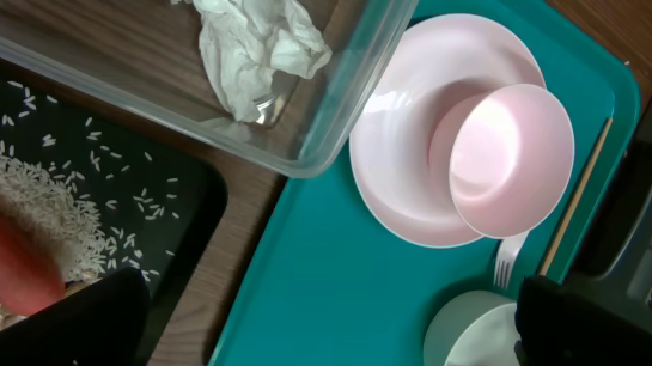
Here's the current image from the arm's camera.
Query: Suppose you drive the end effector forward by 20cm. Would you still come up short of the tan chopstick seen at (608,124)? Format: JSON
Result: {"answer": true}
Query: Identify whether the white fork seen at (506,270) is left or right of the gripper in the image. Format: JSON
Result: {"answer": "right"}
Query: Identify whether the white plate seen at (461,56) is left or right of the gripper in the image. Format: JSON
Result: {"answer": "right"}
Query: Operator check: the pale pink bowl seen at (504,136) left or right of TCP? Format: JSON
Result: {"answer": "right"}
